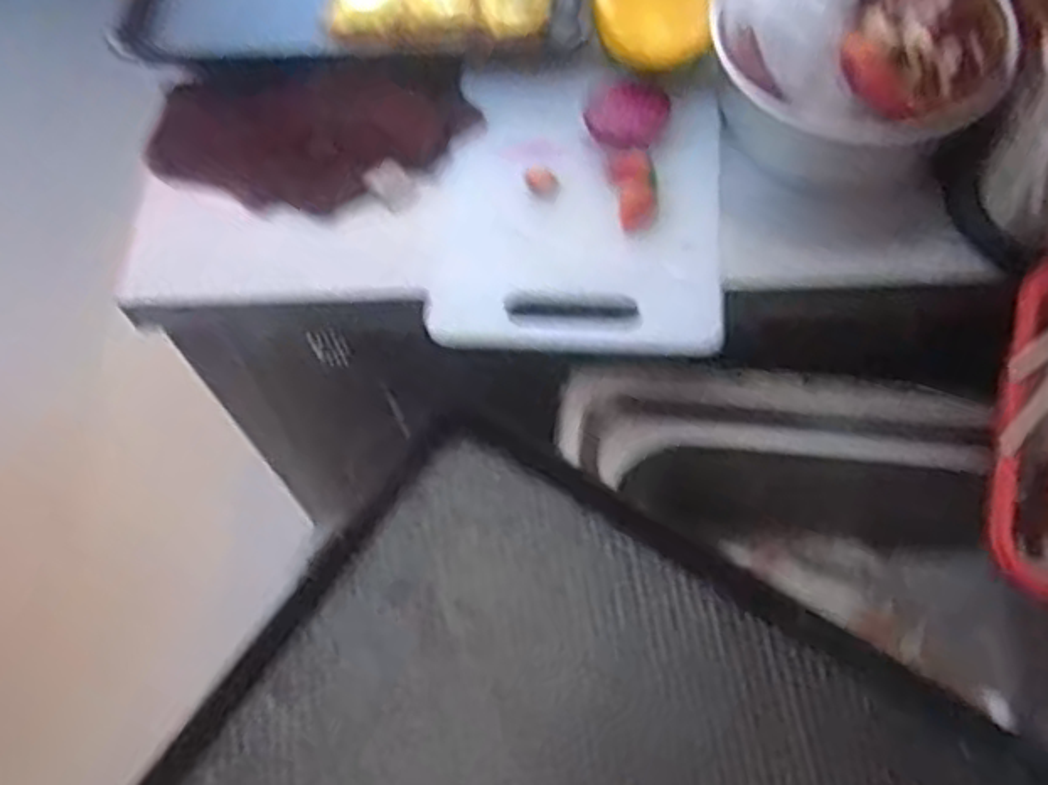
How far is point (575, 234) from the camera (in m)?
0.724
